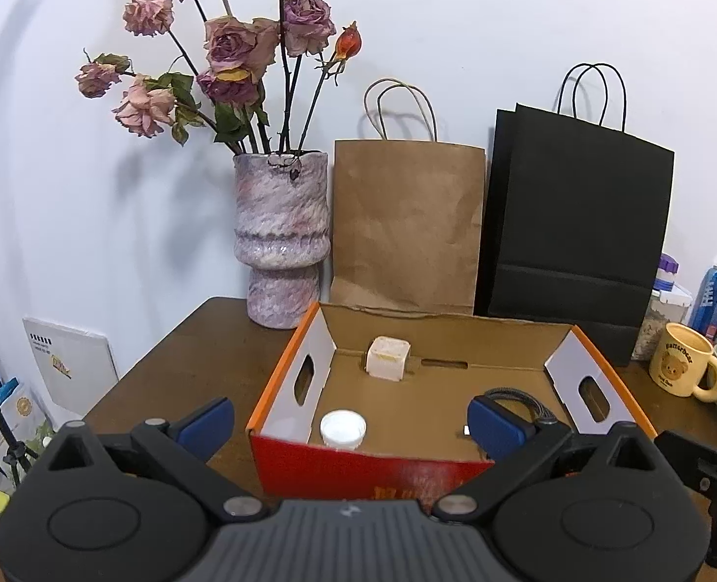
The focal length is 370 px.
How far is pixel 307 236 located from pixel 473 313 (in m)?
0.246

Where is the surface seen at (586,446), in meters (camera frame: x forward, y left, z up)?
(0.079, -0.062, -0.041)

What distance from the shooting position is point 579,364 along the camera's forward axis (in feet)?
1.185

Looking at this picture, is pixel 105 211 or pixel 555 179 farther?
pixel 105 211

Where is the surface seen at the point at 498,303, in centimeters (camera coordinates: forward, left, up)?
(44.3, -17.8, -1.4)

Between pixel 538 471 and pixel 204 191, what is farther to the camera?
pixel 204 191

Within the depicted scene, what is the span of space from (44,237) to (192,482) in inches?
37.42

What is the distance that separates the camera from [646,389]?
0.384m

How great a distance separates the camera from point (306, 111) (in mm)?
494

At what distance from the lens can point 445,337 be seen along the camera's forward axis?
0.428 m

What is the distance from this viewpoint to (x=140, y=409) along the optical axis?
12.69 inches

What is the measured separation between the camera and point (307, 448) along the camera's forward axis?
21.9 centimetres

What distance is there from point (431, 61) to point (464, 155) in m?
0.156

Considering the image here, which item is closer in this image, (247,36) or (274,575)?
(274,575)

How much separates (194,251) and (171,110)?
303 mm

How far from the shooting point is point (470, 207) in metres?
0.459

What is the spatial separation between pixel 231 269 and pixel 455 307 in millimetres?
376

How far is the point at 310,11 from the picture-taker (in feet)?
0.910

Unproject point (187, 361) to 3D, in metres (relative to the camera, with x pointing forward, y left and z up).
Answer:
(0.414, 0.211, -0.086)

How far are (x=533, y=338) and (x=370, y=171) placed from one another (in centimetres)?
30.1

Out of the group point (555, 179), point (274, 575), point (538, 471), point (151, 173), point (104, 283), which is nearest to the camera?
point (274, 575)

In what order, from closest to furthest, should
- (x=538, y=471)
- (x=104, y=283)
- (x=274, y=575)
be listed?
1. (x=274, y=575)
2. (x=538, y=471)
3. (x=104, y=283)

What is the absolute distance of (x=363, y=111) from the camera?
1.595 ft
